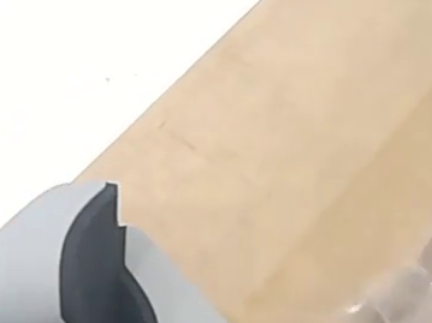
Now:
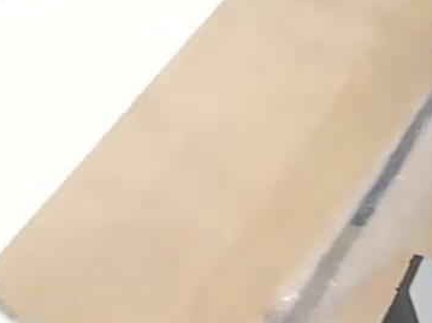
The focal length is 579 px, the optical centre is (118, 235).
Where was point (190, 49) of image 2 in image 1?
out of view
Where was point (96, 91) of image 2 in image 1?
[171, 53]
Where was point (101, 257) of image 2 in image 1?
[171, 223]
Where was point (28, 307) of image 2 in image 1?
hidden
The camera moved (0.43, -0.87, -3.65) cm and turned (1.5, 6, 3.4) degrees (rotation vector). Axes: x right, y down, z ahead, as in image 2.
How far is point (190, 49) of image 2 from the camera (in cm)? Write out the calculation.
Match in image 1: out of view, so can't triangulate
Depth by eye: about 30.2 cm
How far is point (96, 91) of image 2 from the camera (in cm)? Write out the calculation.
Match in image 1: (171, 53)
Lens distortion: small
With the camera's turn undone = (171, 53) rotated by (-1.5, -6, -3.4) degrees = (100, 69)
Disparity in y = 69 - 91 = -22 px
Pixels from centre = 69 - 235 = -166 px
Depth = (focal length * move down - pixels from centre * move ahead) / disparity = (579 * (-0.87) - (-166) * (-3.65)) / (-22) = (-503.73 - 605.9) / (-22) = -1109.63 / (-22) = 50.4 cm
